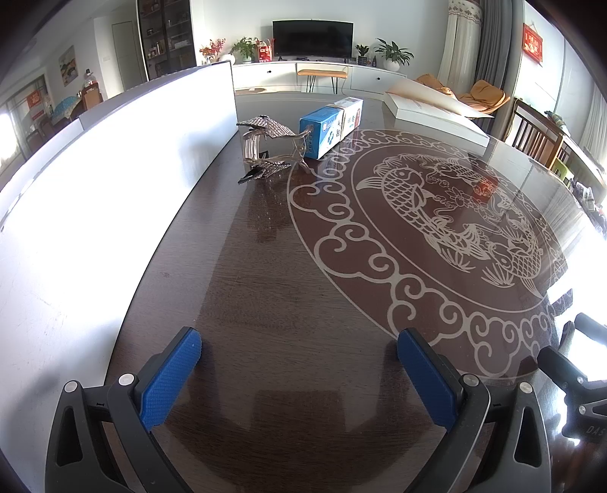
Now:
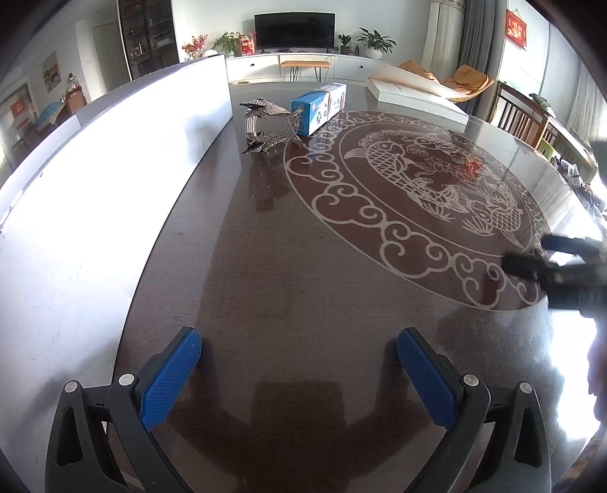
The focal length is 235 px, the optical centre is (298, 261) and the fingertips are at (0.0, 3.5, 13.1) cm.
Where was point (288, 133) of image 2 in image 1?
[294, 156]
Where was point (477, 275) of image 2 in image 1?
[491, 338]
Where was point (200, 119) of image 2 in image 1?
[199, 136]
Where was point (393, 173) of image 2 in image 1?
[411, 210]
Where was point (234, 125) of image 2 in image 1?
[240, 140]
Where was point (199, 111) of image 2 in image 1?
[198, 126]
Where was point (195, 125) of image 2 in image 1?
[191, 143]
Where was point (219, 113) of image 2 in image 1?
[221, 127]
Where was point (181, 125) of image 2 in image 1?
[176, 143]
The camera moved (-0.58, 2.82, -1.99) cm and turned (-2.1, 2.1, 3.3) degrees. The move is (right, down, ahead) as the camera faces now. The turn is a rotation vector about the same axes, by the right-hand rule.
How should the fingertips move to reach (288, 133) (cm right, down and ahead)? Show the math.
Match in image 1: (294, 156)
Lens distortion: too large to triangulate
Estimated depth ~ 19.9 cm
Right of the camera ~ -0.9 cm
Down from the camera ~ -12.2 cm
From the fingertips = (right, down, depth) - fingertips = (-0.9, -12.2, 19.9) - (0.0, 3.5, 13.1) = (-0.9, -15.7, 6.8) cm
Would the fingertips close on that exact spot? no
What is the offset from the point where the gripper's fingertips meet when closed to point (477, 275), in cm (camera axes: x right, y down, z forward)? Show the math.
Match in image 1: (491, 338)
Lens distortion: too large to triangulate
Estimated depth ~ 13.2 cm
Right of the camera ~ 12.9 cm
Down from the camera ~ 1.0 cm
From the fingertips = (right, down, depth) - fingertips = (12.9, 1.0, 13.2) - (0.0, 3.5, 13.1) = (12.9, -2.5, 0.1) cm
Would the fingertips close on that exact spot? no
